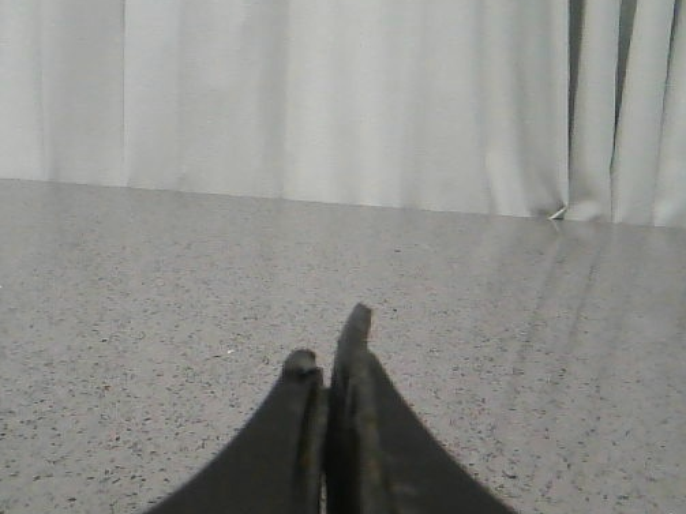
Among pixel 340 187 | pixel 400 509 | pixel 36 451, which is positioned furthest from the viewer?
pixel 340 187

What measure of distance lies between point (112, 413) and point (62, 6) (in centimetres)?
56.1

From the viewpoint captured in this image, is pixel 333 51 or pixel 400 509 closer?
pixel 400 509

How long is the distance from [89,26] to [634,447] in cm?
67.1

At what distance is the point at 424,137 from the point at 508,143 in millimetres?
97

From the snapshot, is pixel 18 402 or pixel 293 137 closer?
pixel 18 402

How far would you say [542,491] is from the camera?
0.290 meters

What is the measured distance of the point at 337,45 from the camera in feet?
2.447

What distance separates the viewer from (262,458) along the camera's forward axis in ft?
0.265

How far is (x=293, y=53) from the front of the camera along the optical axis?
0.747m

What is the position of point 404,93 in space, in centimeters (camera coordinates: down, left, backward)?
(-18.7, -7.0, -76.2)

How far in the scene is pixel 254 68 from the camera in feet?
2.459

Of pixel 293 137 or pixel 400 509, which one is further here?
pixel 293 137

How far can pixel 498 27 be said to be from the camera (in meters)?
0.738

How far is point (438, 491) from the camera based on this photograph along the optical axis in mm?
75

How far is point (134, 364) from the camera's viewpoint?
37.0cm

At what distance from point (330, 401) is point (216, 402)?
0.777 feet

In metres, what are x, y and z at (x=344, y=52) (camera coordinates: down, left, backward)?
(-0.229, -0.001, -0.748)

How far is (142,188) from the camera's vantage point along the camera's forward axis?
79.0 centimetres

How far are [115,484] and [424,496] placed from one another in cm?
23.2

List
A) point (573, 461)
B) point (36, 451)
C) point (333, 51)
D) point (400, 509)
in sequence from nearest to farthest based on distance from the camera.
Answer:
point (400, 509) < point (36, 451) < point (573, 461) < point (333, 51)

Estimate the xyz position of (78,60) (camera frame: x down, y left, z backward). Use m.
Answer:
(-0.217, 0.292, -0.738)

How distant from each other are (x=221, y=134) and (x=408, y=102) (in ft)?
0.716
